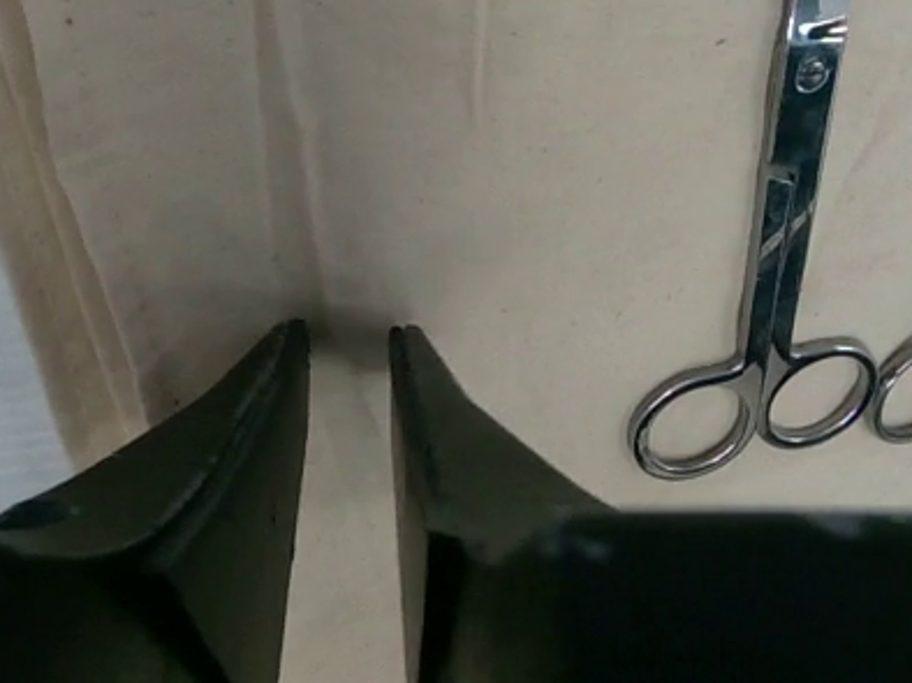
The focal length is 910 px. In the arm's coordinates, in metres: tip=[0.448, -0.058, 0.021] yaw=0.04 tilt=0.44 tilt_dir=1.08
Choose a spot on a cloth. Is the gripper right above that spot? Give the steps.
Cloth: at (343, 1)
Going straight down, the gripper lands at: (350, 338)
Gap right in the picture ~ -0.001 m
Gap up in the picture ~ 0.057 m
Picture right, in the arm's axes = (cos(yaw), sin(yaw)) = (cos(0.04), sin(0.04)) = (0.999, 0.040)
Picture up, in the arm's axes = (-sin(yaw), cos(yaw)) = (-0.040, 0.999)
Move = gap right * picture right + gap up * picture up = -0.001 * (0.999, 0.040) + 0.057 * (-0.040, 0.999) = (-0.003, 0.057) m
New position = tip + move = (0.448, -0.058) + (-0.003, 0.057) = (0.445, -0.001) m
Length of the move = sqrt((-0.003)**2 + 0.057**2) = 0.057 m
Lined up (within 0.02 m)? 0.057 >= 0.02, so no
